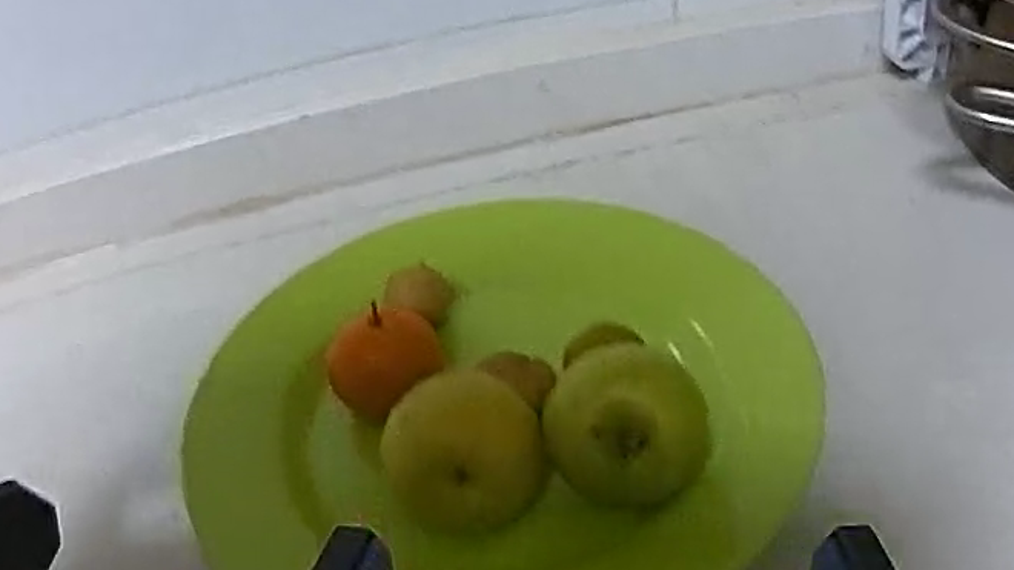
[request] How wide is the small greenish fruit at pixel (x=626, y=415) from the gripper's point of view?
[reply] The small greenish fruit at pixel (x=626, y=415) is approximately 48mm in width.
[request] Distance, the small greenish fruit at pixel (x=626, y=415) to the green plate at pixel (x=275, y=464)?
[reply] The Euclidean distance from the small greenish fruit at pixel (x=626, y=415) to the green plate at pixel (x=275, y=464) measures 125mm.
